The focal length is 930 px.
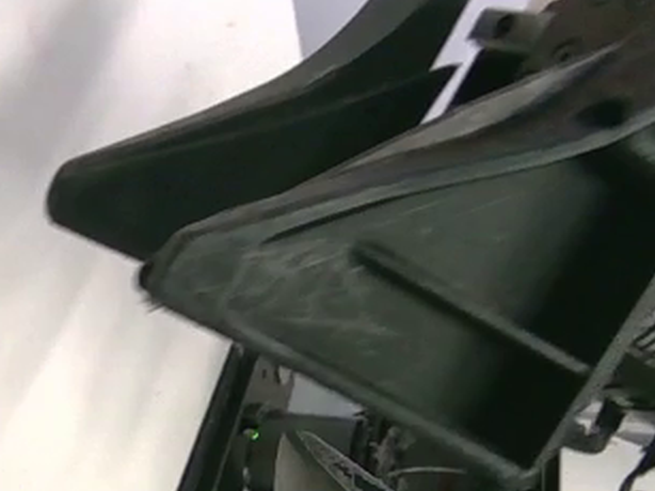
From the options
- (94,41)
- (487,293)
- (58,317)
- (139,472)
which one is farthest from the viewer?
(139,472)

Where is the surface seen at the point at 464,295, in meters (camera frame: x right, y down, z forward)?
(0.023, 0.009, 0.175)

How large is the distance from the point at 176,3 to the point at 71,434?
0.194 meters

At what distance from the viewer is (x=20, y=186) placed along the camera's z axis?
0.274m

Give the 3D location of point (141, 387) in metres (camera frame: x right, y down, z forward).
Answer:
(-0.074, 0.057, 0.365)

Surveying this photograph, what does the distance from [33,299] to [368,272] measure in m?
0.151

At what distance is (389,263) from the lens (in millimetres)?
166

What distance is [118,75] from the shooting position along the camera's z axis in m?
0.345

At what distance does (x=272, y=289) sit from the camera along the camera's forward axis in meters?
0.157

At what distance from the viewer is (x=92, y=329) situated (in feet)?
1.056

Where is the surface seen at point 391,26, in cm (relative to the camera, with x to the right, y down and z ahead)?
(1.3, -5.1, 23.2)

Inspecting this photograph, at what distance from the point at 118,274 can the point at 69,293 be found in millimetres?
40

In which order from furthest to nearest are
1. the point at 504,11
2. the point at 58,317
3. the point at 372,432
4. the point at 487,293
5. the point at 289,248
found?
1. the point at 372,432
2. the point at 58,317
3. the point at 504,11
4. the point at 487,293
5. the point at 289,248

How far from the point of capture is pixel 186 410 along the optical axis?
413mm

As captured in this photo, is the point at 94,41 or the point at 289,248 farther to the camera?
the point at 94,41

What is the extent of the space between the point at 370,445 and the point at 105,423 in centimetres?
16.3

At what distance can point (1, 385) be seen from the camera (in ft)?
0.854

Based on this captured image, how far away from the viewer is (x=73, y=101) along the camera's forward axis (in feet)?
1.013

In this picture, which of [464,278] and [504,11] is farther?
[504,11]

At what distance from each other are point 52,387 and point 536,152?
185 mm

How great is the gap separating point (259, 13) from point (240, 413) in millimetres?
219

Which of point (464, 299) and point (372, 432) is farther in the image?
point (372, 432)

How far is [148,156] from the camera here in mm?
200
